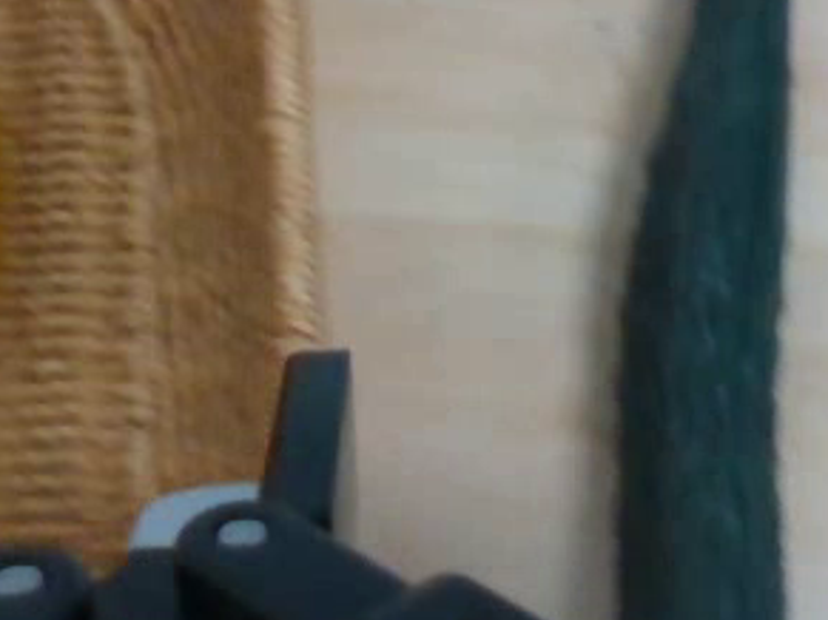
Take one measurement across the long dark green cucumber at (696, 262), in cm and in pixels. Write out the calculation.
Actual size ≈ 3.3 cm
Edges: (630, 262), (781, 263)
Size in the image = sqrt((781 - 630)^2 + (263 - 262)^2) = 151 px
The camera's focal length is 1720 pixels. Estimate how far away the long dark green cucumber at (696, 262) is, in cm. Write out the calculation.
Distance from the camera = focal length * actual size / size in the image = 1720 * 3.3 / 151 = 37.6 cm
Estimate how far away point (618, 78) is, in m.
0.42
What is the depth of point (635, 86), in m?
0.42
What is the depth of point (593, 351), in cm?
39.7
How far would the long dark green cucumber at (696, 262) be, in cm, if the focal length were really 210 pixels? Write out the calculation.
Distance from the camera = focal length * actual size / size in the image = 210 * 3.3 / 151 = 4.6 cm
